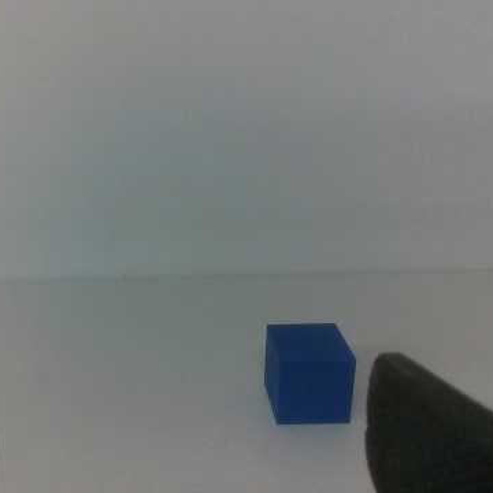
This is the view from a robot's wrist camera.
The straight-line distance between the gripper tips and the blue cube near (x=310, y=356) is 12.3 inches.
